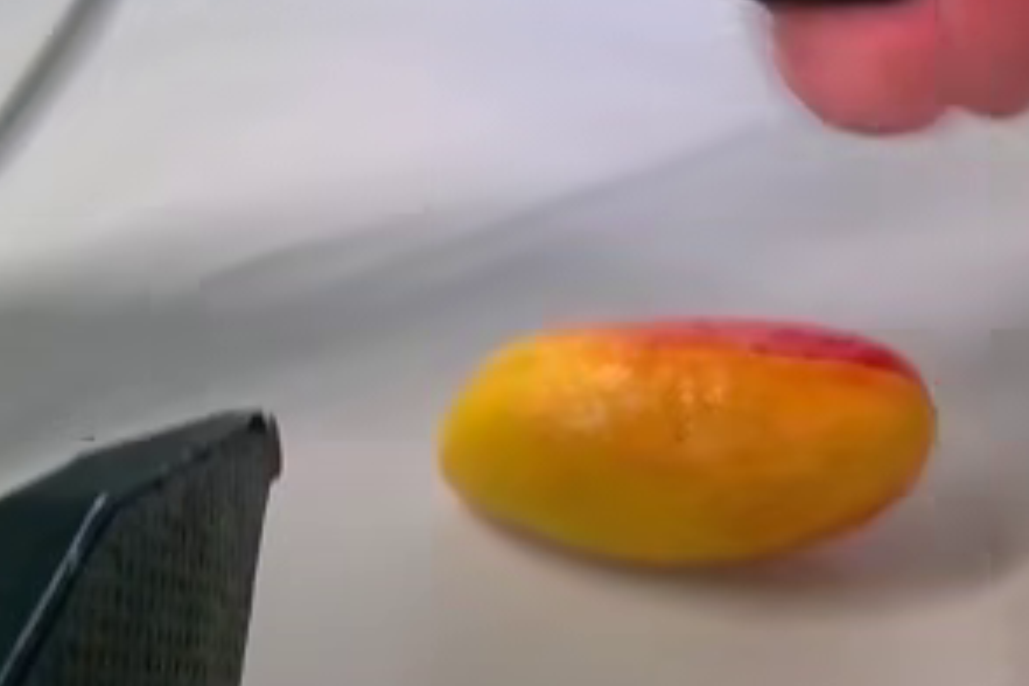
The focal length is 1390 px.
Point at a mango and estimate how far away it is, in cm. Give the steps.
Pixel: (666, 439)
Edges: (442, 444), (932, 444)
Span in the image = 932 - 442 = 490 px
Actual span ≈ 10.4 cm
Depth = focal length · actual span / span in the image = 1390 · 10.4 / 490 = 29.5 cm
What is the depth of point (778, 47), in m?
0.26
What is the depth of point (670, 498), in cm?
28.4
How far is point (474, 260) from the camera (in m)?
0.41
